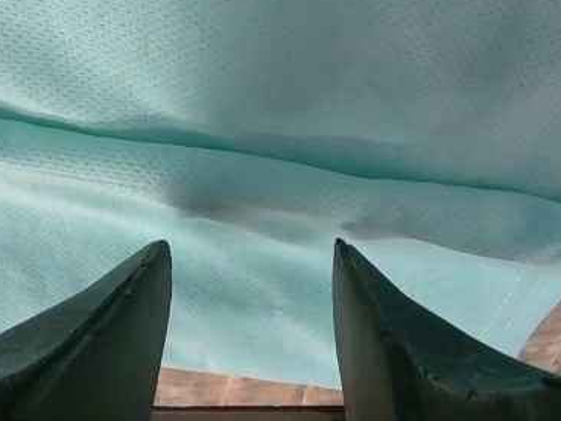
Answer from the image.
In this image, the depth of the spot at (99, 90) is roughly 0.124 m.
Relative to the camera, the spot at (283, 155) sits at a depth of 0.137 m.
Of the two, the spot at (376, 312) and the spot at (274, 117), the farther is the spot at (274, 117).
The image puts the spot at (347, 28) at a depth of 0.109 m.
Measured point to point, the spot at (161, 215) and the spot at (376, 312) are 0.069 m apart.
